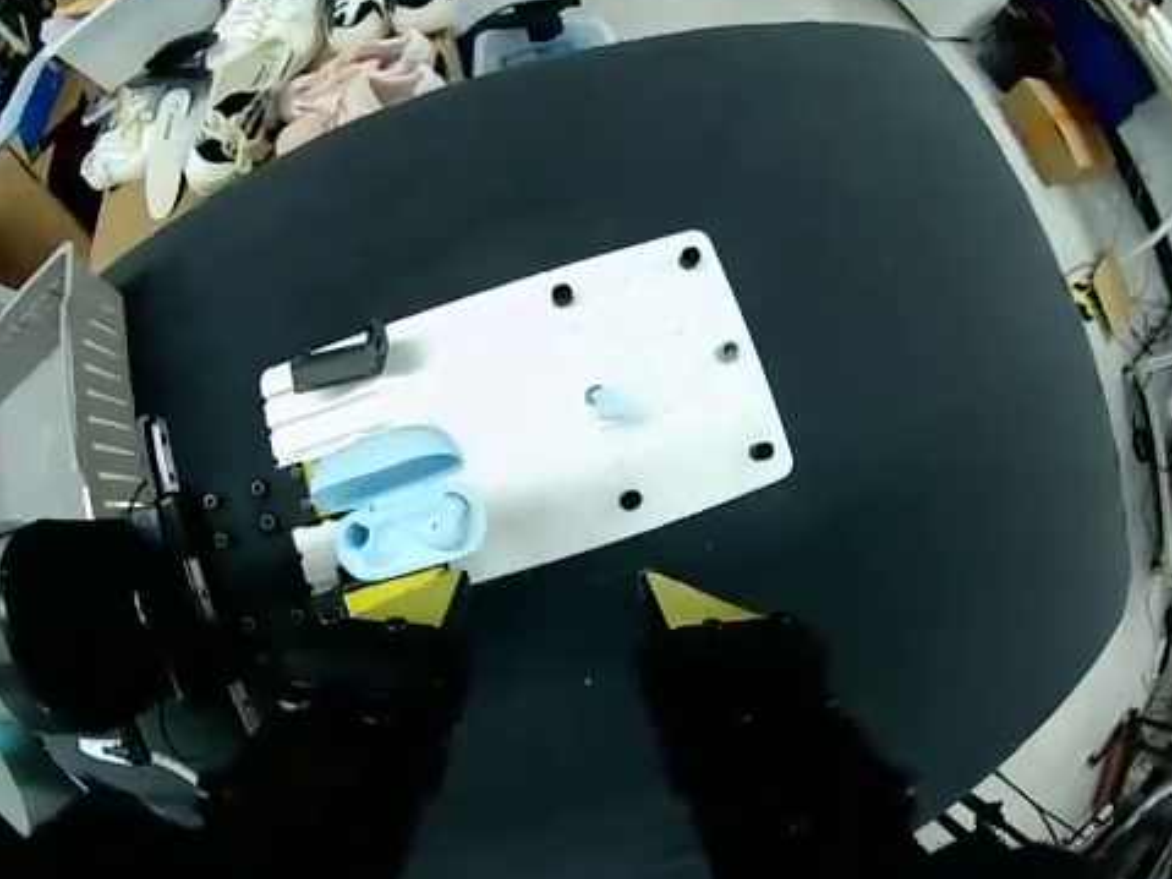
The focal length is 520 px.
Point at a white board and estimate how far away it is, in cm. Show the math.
Position in the image: (500, 368)
Edges: (480, 296), (566, 556)
Apparent size = √((566 − 480)² + (556 − 296)²) = 274 px
Actual size ≈ 15.7 cm
Distance = focal length × actual size ÷ apparent size = 520 × 15.7 ÷ 274 = 29.8 cm
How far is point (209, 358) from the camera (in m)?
0.309
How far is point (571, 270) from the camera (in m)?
0.300
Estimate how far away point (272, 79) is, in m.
0.564
